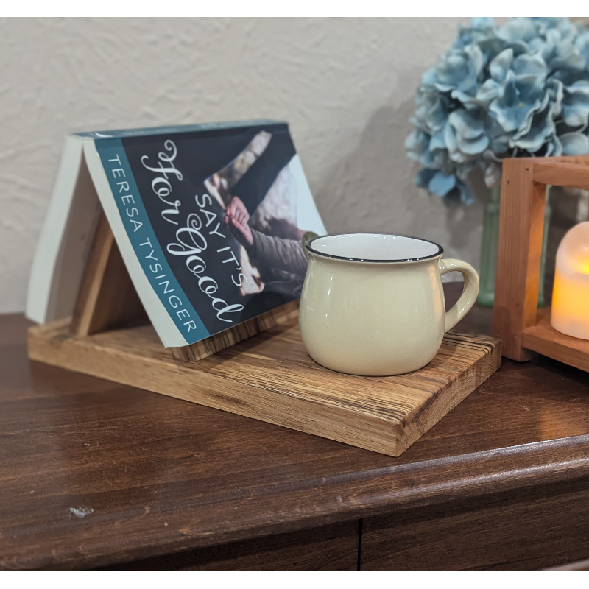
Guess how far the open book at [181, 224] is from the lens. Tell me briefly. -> In camera coordinates, the open book at [181, 224] has a depth of 64.4 cm.
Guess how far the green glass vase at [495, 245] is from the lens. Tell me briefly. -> In camera coordinates, the green glass vase at [495, 245] has a depth of 81.3 cm.
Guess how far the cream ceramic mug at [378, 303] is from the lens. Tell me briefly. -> In camera coordinates, the cream ceramic mug at [378, 303] has a depth of 58.8 cm.
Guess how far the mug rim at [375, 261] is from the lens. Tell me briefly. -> In camera coordinates, the mug rim at [375, 261] has a depth of 58.1 cm.
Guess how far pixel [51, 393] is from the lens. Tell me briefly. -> In camera coordinates, pixel [51, 393] has a depth of 65.2 cm.
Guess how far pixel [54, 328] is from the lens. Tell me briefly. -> In camera coordinates, pixel [54, 328] has a depth of 71.9 cm.
